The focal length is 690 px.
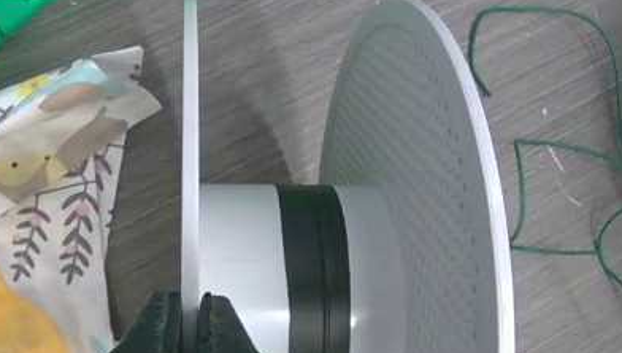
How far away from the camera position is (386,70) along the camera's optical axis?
20.7 centimetres

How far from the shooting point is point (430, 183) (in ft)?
0.579

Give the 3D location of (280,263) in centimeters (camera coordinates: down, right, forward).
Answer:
(2.4, -0.9, 19.1)

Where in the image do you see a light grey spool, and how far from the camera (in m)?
(421,205), 0.181 m

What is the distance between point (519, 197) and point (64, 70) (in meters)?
0.244

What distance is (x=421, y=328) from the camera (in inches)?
6.97

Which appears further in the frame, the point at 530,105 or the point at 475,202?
the point at 530,105

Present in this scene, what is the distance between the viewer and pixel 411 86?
190 millimetres

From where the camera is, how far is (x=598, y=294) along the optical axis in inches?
15.62

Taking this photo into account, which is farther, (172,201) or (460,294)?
(172,201)

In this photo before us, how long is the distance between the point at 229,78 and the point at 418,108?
0.566 feet

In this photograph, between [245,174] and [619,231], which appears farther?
[619,231]

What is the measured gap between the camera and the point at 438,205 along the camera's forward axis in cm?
17.2

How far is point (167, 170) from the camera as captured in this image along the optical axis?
0.327m

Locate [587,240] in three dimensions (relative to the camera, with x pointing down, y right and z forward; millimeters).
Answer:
(36, 147, 397)

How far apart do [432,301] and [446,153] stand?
0.036 meters

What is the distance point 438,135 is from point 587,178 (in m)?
0.257

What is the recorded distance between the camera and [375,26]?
21.5 centimetres
